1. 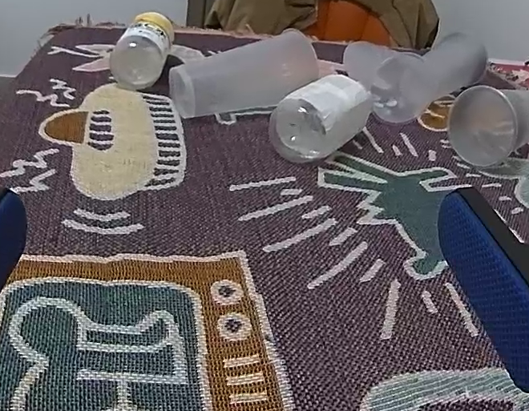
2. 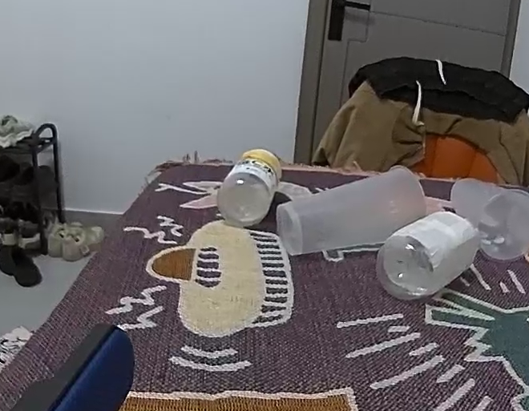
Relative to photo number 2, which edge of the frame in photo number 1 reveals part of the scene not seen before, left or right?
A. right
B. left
A

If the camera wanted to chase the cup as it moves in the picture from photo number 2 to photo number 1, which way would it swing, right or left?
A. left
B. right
A

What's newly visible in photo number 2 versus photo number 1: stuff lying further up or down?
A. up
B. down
A

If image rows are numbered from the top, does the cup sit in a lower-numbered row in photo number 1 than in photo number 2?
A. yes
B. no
A

